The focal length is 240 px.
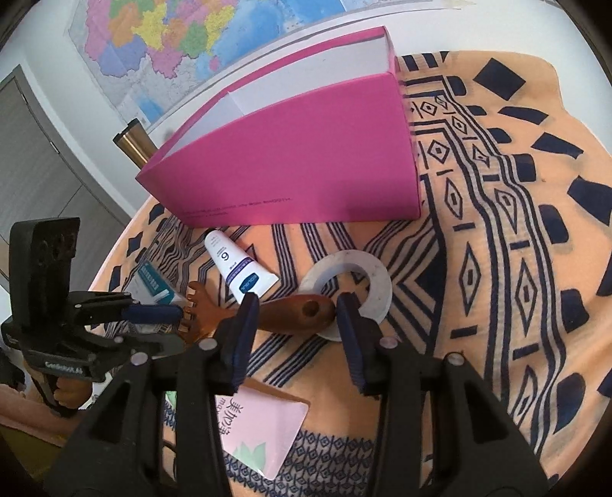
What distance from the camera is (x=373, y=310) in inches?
4.74

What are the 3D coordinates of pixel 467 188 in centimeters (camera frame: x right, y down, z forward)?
(13.0, -3.9, 14.2)

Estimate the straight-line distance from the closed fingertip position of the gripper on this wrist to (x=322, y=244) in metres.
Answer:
0.062

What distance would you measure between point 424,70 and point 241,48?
30.9cm

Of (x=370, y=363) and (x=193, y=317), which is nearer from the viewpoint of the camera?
(x=370, y=363)

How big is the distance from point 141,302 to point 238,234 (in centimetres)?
13.7

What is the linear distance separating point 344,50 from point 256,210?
0.826 ft

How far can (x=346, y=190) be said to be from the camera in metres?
0.153

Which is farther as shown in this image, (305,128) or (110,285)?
(110,285)

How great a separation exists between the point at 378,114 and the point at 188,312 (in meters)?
0.200

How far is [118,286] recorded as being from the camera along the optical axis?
31.2 centimetres

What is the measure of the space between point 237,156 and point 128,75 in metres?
0.639

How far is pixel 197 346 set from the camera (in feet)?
0.241

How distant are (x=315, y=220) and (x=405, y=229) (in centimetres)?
7.4

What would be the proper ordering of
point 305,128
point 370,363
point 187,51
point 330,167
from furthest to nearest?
point 187,51 > point 330,167 > point 305,128 > point 370,363

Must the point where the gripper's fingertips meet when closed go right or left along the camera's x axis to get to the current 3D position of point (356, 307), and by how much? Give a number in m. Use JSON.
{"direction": "right", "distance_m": 0.026}

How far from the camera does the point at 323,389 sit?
0.362ft

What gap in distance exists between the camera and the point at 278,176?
162mm

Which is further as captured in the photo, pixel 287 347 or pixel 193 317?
pixel 193 317

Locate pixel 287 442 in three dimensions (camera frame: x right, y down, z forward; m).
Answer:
(-0.005, 0.106, 0.090)

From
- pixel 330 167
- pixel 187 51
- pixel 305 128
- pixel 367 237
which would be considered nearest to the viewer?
pixel 305 128

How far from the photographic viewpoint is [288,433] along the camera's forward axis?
0.308ft

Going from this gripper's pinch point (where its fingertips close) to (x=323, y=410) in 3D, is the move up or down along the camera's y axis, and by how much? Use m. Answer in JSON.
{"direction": "down", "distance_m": 0.055}

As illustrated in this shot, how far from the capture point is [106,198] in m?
1.089

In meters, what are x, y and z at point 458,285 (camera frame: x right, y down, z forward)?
(0.092, 0.026, 0.109)

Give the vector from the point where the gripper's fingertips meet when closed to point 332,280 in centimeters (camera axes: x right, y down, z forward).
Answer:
(2.2, -0.9, 2.5)

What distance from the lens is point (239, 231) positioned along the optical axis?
0.789ft
